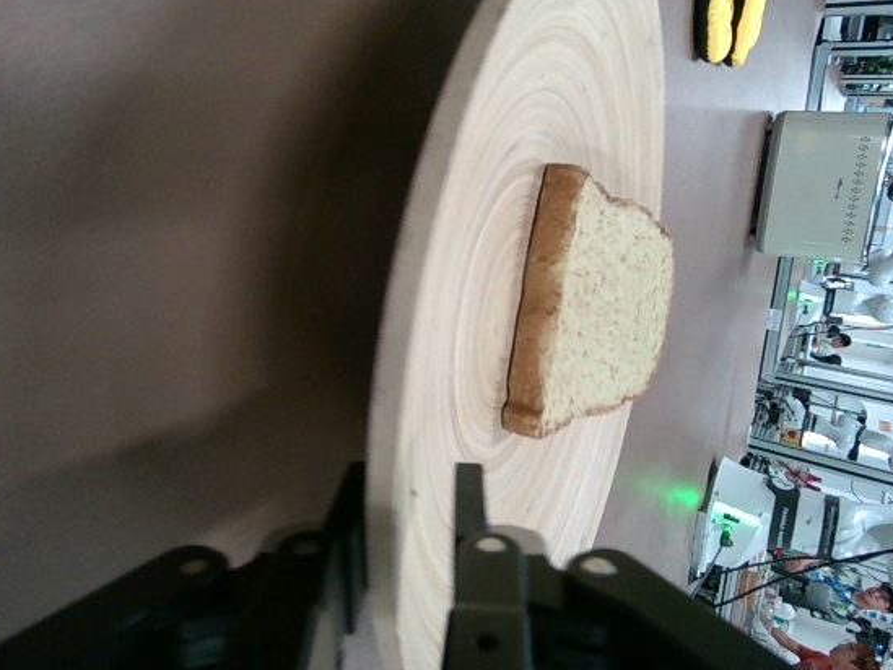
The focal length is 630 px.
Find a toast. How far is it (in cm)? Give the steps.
Pixel: (597, 306)
Edge pixels: (575, 419), (612, 197)
Apparent size = sqrt((612 - 575)^2 + (419 - 197)^2) = 225 px
True size: about 10.1 cm
Distance = focal length * true size / apparent size = 630 * 10.1 / 225 = 28.3 cm
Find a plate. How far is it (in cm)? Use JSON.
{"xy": [483, 215], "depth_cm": 21.4}
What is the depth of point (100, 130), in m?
0.132
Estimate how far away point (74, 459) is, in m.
0.139
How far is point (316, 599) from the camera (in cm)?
9.9
